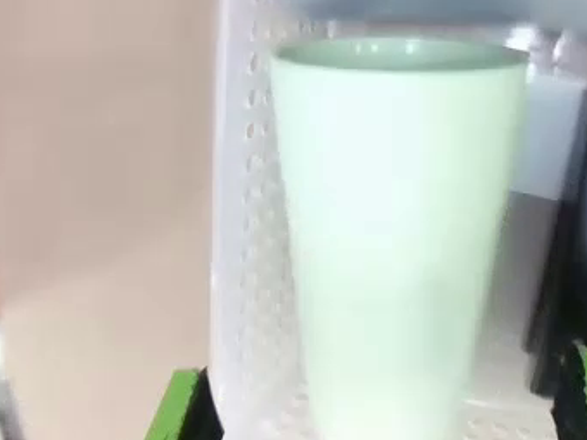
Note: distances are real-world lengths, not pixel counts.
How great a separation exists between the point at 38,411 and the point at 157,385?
13.3cm

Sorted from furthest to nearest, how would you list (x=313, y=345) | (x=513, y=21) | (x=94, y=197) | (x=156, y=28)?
(x=94, y=197) → (x=156, y=28) → (x=313, y=345) → (x=513, y=21)

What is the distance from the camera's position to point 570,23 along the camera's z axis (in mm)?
190

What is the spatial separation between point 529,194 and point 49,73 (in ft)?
0.852

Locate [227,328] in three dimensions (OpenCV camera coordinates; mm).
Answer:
(-26, 42, 240)

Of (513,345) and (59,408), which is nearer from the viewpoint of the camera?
(513,345)

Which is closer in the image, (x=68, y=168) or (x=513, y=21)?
(x=513, y=21)

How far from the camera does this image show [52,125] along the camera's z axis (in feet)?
1.112

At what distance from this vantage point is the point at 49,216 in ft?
1.187

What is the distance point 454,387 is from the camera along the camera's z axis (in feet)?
0.736

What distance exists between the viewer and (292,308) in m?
0.290

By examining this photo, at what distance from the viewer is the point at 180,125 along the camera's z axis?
11.99 inches

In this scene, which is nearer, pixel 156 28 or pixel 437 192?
pixel 437 192

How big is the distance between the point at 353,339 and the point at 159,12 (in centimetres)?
18.3

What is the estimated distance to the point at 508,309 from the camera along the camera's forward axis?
0.874ft

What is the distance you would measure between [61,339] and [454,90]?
32.3 centimetres

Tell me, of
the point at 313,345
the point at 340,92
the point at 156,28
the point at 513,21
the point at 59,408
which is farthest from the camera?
the point at 59,408

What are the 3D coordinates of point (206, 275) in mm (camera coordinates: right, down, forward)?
(-46, 29, 327)

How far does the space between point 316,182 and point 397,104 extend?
0.037 m

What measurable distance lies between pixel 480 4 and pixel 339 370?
137mm

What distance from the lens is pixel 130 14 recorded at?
0.970 feet

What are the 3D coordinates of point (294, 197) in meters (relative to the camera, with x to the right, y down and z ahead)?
(0.000, -0.007, 0.203)

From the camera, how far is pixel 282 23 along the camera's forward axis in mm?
208
